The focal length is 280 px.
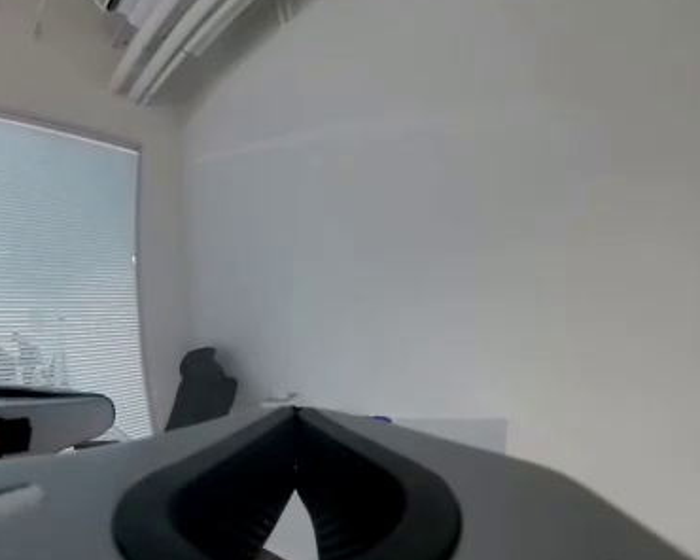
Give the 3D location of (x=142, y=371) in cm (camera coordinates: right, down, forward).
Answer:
(-105.7, 49.6, 120.6)

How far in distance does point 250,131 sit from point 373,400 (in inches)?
50.29

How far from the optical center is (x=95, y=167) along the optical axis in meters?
1.131

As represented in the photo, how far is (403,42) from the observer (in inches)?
32.98

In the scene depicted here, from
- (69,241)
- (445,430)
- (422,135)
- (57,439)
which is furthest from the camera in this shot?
(69,241)

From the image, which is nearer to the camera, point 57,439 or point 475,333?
point 57,439

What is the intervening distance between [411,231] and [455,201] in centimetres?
15.1

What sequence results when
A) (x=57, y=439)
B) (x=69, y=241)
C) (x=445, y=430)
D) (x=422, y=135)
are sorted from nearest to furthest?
(x=57, y=439) → (x=445, y=430) → (x=422, y=135) → (x=69, y=241)

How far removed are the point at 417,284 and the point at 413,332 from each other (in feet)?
0.452

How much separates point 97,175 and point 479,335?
191.1cm

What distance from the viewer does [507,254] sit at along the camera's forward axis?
2.345ft

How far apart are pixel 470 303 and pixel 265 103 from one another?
4.004 feet

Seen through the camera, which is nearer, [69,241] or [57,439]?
[57,439]

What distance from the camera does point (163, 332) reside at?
4.327 ft

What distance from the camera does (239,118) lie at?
4.163 ft

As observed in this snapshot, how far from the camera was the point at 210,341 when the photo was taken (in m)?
1.324

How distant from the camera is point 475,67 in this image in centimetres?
73.0

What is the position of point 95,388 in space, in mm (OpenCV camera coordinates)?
(-1207, 554, 1004)

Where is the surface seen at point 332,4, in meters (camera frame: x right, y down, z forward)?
(-0.028, -1.249, 0.988)

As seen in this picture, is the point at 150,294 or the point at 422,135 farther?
the point at 150,294

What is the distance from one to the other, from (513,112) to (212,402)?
1.494m

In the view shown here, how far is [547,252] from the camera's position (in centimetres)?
66.6

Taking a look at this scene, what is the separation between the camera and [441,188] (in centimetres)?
80.0
